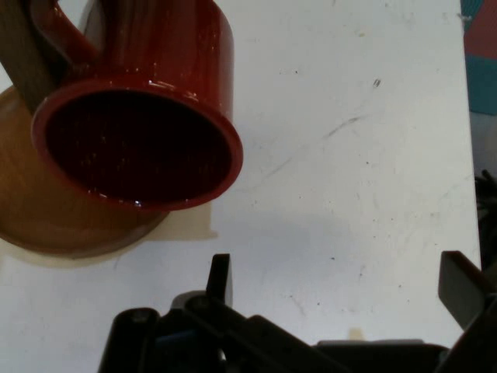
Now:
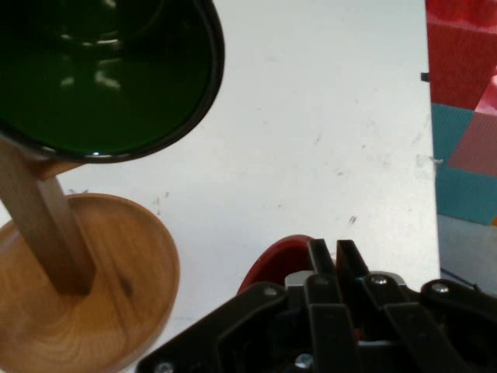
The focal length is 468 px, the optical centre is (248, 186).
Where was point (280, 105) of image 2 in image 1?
out of view
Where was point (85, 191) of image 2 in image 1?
hidden
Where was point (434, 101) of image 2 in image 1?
out of view
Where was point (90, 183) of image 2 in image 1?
hidden
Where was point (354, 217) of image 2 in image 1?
[378, 80]
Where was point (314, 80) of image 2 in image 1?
out of view
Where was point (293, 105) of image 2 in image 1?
out of view
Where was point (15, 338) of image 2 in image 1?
[22, 212]
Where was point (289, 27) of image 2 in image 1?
out of view
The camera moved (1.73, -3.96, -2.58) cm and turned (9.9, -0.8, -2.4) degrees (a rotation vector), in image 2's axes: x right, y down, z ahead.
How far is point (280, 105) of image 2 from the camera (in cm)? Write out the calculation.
Same point in image 1: out of view, so can't triangulate
Estimated depth ≈ 47.7 cm
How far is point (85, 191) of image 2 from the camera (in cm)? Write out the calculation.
Same point in image 1: hidden, so can't triangulate
Estimated depth ≈ 40.5 cm
